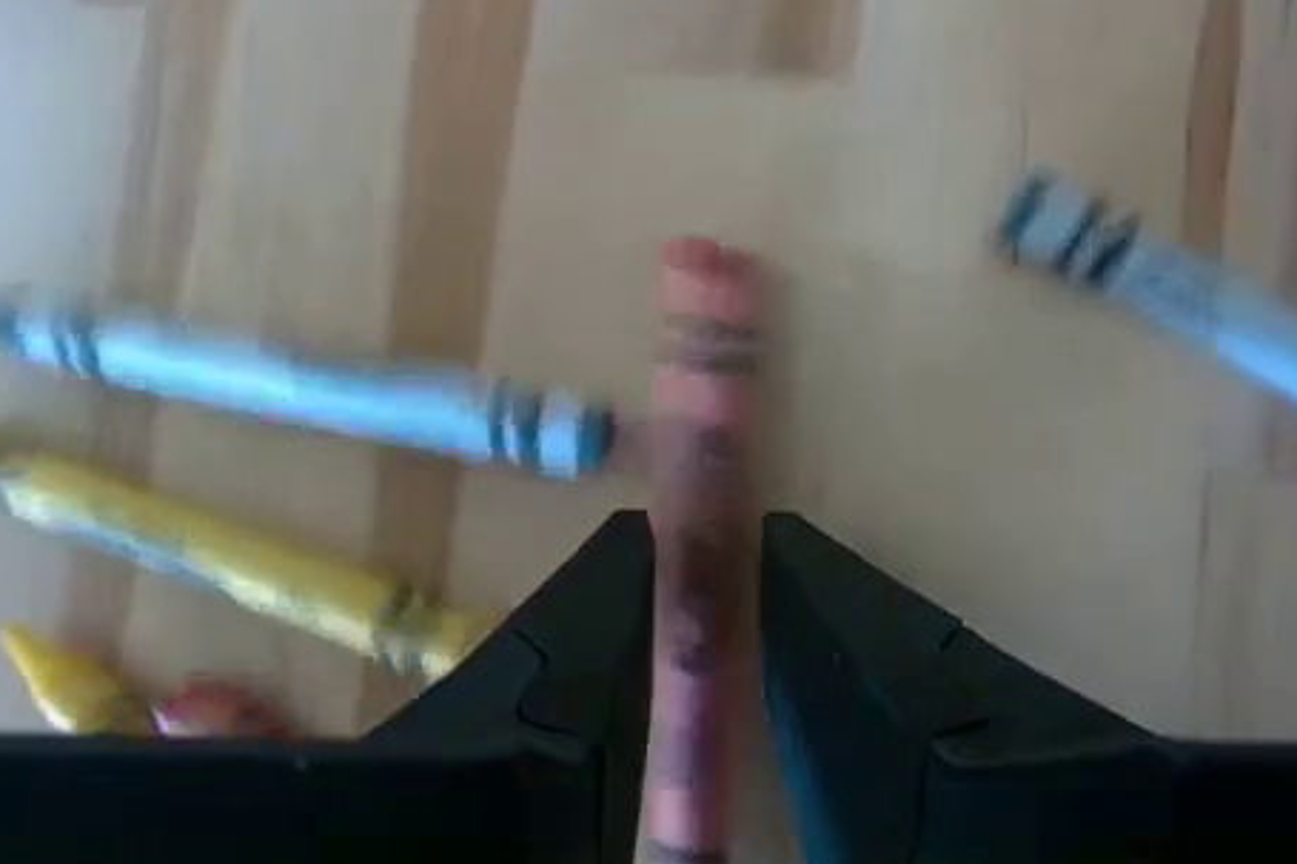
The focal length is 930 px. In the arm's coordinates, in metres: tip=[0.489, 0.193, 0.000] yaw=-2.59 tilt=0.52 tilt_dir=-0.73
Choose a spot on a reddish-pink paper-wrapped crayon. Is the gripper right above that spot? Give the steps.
Reddish-pink paper-wrapped crayon: pixel (702, 489)
Going straight down, the gripper lands at: (717, 558)
Offset right in the picture ≈ -0.001 m
Offset up in the picture ≈ 0.009 m
Picture right, in the arm's axes = (cos(yaw), sin(yaw)) = (cos(-2.59), sin(-2.59)) = (-0.852, -0.524)
Picture up, in the arm's axes = (-sin(yaw), cos(yaw)) = (0.524, -0.852)
Move = offset right × picture right + offset up × picture up = -0.001 × (-0.852, -0.524) + 0.009 × (0.524, -0.852) = (0.006, -0.007) m
New position = tip + move = (0.489, 0.193) + (0.006, -0.007) = (0.495, 0.186) m
Length of the move = √(0.006² + (-0.007)²) = 0.009 m
Lined up (within 0.02 m)? 0.009 < 0.02, so yes
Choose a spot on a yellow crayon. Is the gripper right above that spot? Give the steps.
Yellow crayon: pixel (200, 540)
Going straight down, the gripper lands at: (717, 558)
Offset right in the picture ≈ -0.065 m
Offset up in the picture ≈ 0.003 m
Picture right, in the arm's axes = (cos(yaw), sin(yaw)) = (cos(-2.59), sin(-2.59)) = (-0.852, -0.524)
Picture up, in the arm's axes = (-sin(yaw), cos(yaw)) = (0.524, -0.852)
Move = offset right × picture right + offset up × picture up = -0.065 × (-0.852, -0.524) + 0.003 × (0.524, -0.852) = (0.057, 0.032) m
New position = tip + move = (0.489, 0.193) + (0.057, 0.032) = (0.546, 0.225) m
Length of the move = √(0.057² + 0.032²) = 0.065 m
Lined up (within 0.02 m)? 0.065 ≥ 0.02, so no
